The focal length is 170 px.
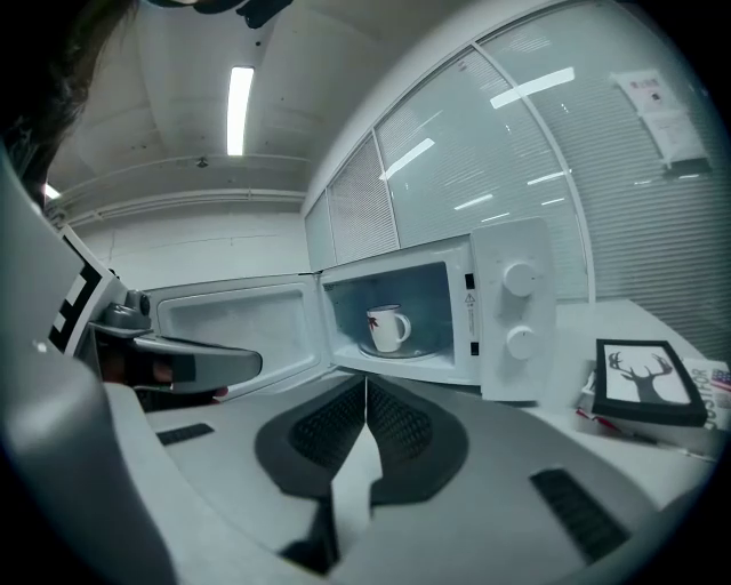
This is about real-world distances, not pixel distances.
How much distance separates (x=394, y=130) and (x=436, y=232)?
0.942 m

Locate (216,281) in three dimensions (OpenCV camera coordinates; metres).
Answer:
(-0.265, -0.016, 0.251)

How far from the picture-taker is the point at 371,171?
1.374 metres

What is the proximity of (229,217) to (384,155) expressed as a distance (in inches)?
114.88

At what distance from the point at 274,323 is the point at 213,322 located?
0.120m

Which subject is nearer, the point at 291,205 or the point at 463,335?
the point at 463,335

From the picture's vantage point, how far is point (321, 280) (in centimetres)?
40.4

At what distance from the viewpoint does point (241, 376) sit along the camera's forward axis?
4.77 inches

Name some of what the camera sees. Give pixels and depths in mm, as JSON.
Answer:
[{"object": "small label", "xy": [470, 301], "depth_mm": 231}]

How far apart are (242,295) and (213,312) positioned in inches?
2.46

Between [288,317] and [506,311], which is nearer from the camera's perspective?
[506,311]

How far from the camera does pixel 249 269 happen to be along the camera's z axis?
2.642m

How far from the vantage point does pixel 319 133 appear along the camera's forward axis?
2.063m

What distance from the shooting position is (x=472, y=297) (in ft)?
0.749

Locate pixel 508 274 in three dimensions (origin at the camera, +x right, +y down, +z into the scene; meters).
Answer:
(0.162, -0.018, 0.162)

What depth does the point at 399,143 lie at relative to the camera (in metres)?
1.071

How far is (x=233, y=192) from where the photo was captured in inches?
85.06

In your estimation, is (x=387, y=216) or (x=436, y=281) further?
(x=387, y=216)
